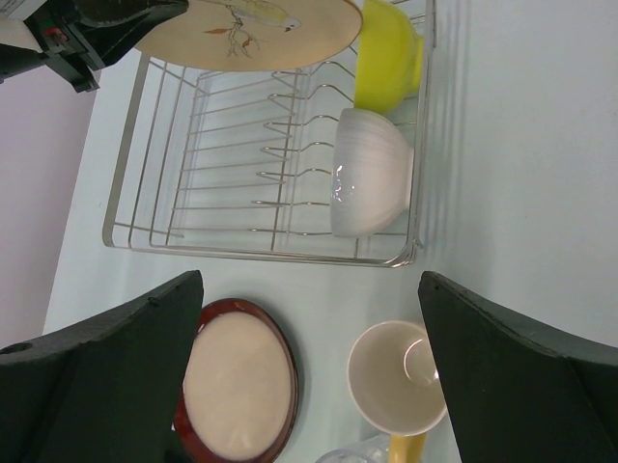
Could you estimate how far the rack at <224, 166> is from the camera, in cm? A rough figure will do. 55
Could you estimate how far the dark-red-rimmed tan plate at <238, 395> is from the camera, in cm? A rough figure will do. 44
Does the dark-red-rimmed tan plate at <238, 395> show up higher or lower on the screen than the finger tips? lower
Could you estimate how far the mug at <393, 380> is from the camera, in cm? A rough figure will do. 32
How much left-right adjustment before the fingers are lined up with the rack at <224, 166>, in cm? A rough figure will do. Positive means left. +12
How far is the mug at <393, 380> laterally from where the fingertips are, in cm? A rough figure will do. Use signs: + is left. -7
